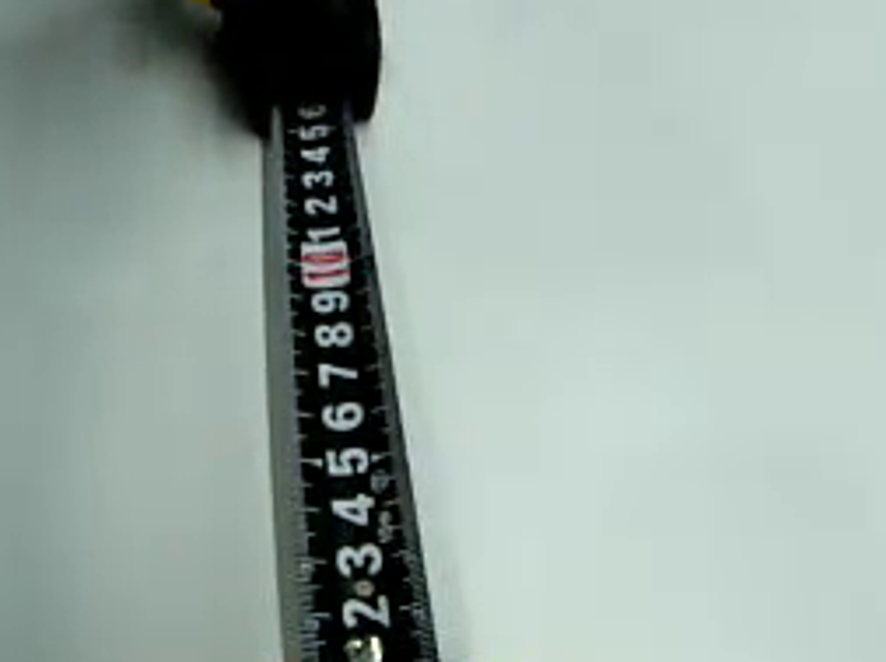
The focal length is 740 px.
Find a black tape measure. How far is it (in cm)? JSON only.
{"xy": [365, 649], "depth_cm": 11.7}
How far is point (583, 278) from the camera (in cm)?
17.2
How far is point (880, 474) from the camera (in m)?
0.14
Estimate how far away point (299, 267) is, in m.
0.17
